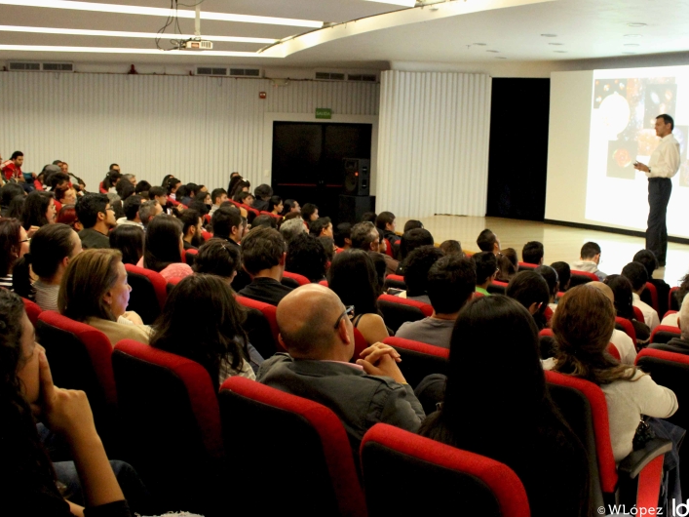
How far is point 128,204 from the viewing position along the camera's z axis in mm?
6803

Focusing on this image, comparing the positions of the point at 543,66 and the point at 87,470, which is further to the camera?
the point at 543,66

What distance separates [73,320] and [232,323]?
618 mm

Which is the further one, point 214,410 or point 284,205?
point 284,205

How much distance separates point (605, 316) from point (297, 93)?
1385 centimetres

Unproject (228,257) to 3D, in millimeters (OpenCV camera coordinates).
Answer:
(-547, -7, 3602)

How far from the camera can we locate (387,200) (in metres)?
14.5

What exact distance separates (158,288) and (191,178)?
1255cm

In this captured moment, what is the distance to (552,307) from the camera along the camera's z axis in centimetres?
459

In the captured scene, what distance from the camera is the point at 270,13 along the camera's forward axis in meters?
9.22

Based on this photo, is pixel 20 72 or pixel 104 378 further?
pixel 20 72

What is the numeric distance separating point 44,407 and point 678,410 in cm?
227

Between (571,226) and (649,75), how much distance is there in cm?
283

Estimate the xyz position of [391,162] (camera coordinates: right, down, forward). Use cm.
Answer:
(87, -180, 1436)

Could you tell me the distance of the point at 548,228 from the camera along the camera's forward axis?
42.5 ft

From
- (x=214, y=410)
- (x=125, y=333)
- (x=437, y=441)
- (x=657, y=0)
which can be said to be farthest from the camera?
(x=657, y=0)

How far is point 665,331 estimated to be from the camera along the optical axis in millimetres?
3657

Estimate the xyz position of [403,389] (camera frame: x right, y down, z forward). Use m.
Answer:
(0.15, 0.33, 1.94)

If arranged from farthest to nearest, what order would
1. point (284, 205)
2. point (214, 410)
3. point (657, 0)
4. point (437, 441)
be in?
point (284, 205) > point (657, 0) > point (214, 410) > point (437, 441)

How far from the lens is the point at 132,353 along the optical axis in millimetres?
2158

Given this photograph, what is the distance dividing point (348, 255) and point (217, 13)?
273 inches

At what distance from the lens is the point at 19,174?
13152 millimetres

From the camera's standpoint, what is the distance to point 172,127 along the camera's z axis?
15782 mm
